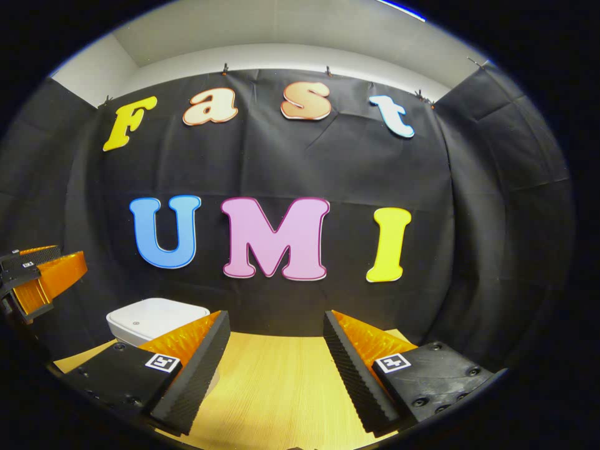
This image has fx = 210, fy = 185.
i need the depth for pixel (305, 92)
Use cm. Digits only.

64.2

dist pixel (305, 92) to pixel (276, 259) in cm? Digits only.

74.1

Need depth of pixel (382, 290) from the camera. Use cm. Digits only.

67.6

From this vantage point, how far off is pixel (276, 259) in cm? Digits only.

61.7

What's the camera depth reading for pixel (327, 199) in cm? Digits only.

61.6

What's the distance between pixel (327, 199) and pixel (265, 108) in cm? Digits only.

45.3

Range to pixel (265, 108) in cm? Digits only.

62.3

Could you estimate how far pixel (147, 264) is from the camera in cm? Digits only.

59.8

